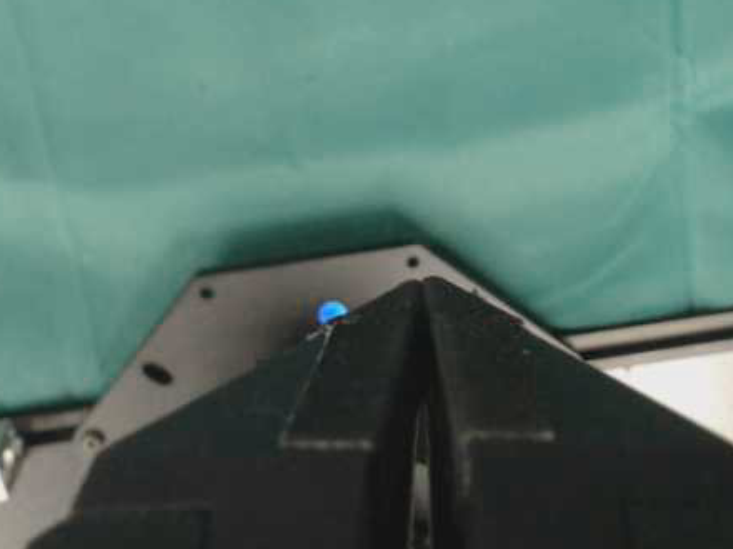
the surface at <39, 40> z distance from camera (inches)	11
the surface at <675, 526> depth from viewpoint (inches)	3
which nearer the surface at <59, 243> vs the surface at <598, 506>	surface at <598, 506>
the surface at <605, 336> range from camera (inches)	12
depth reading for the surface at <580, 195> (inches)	12
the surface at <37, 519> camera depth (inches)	13
